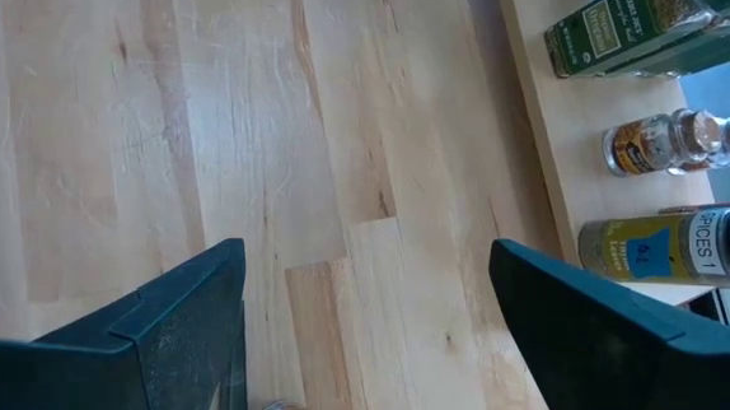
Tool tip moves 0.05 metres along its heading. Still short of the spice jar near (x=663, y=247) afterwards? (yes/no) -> Yes.
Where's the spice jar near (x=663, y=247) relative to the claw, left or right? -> right
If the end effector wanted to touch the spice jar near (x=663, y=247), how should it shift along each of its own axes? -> 0.189 metres right, then 0.066 metres down, then 0.120 metres forward.
